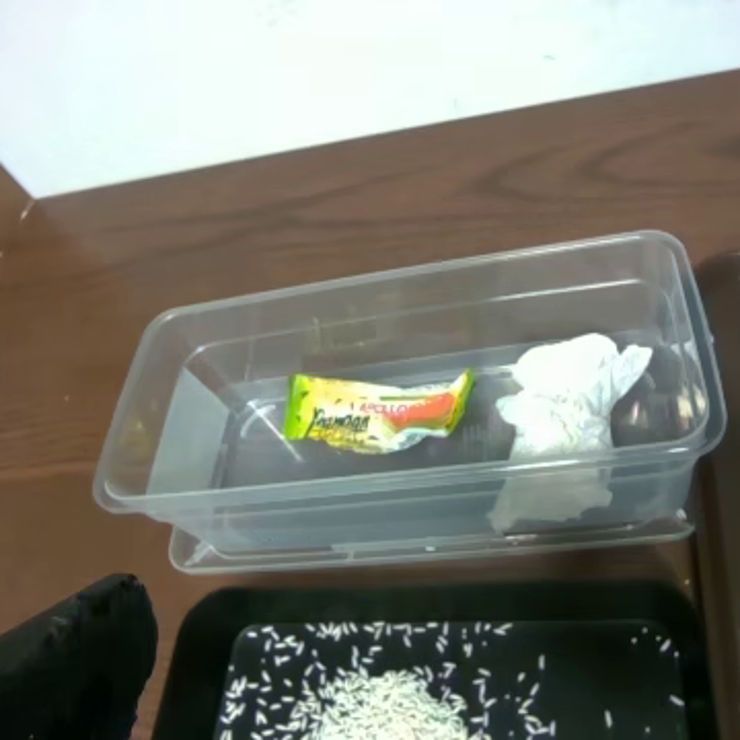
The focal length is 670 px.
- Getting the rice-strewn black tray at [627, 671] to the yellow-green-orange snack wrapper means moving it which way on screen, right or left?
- Left.
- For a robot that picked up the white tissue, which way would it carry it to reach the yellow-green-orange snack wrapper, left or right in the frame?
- Left.
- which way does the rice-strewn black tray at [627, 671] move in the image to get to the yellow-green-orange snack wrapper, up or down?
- Up.
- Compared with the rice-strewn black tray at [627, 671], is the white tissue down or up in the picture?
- Up.
